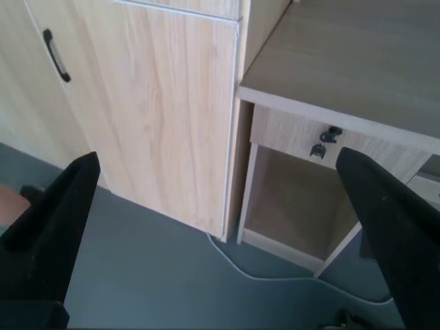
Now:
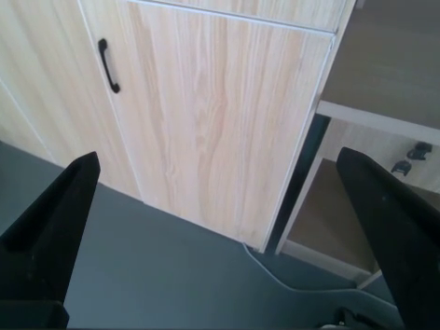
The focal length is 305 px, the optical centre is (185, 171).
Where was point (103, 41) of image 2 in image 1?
[47, 31]
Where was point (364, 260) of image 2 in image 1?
[315, 248]
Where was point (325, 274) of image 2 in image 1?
[285, 263]
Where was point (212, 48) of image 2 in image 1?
[139, 37]
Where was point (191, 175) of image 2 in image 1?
[146, 163]
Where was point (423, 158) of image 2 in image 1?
[334, 140]
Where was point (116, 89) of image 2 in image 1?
[67, 79]
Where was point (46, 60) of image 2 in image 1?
[4, 51]
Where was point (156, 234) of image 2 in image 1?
[124, 224]
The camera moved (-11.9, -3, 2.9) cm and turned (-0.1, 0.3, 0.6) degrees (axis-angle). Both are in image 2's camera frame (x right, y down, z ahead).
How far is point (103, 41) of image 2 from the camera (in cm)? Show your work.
Same point in image 1: (47, 31)
Lens distortion: small
With the camera's turn undone = (47, 31) rotated by (0.1, -0.3, -0.6) degrees = (43, 31)
Parallax in x = 43 − 103 = -60 px
Pixels from centre = 43 − 185 = -142 px
Depth = (focal length × move right − pixels from centre × move ahead) ÷ parallax = (305 × (-11.9) − (-142) × 2.9) ÷ (-60) = (-3629.5 − (-411.8)) ÷ (-60) = -3217.7 ÷ (-60) = 53.6 cm
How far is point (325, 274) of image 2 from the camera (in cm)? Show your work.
Same point in image 1: (285, 263)
Lens distortion: small
With the camera's turn undone = (285, 263) rotated by (0.1, -0.3, -0.6) degrees = (284, 261)
Parallax in x = 284 − 325 = -41 px
Pixels from centre = 284 − 185 = 99 px
Depth = (focal length × move right − pixels from centre × move ahead) ÷ parallax = (305 × (-11.9) − 99 × 2.9) ÷ (-41) = (-3629.5 − 287.1) ÷ (-41) = -3916.6 ÷ (-41) = 95.5 cm
